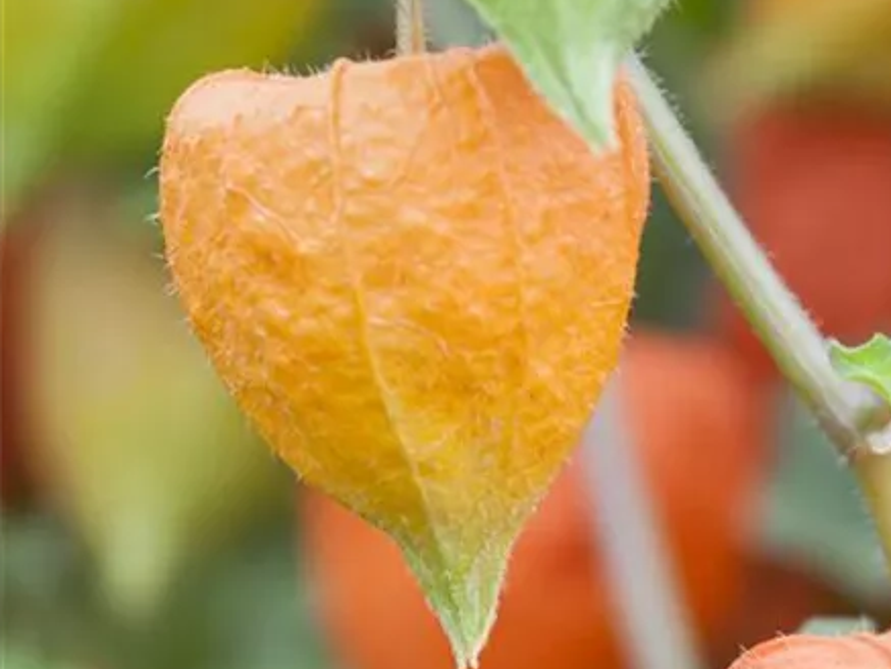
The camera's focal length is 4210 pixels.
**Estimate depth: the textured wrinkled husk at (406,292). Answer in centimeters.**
Approximately 36.3cm.

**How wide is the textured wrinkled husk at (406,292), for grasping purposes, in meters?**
Approximately 0.040m.

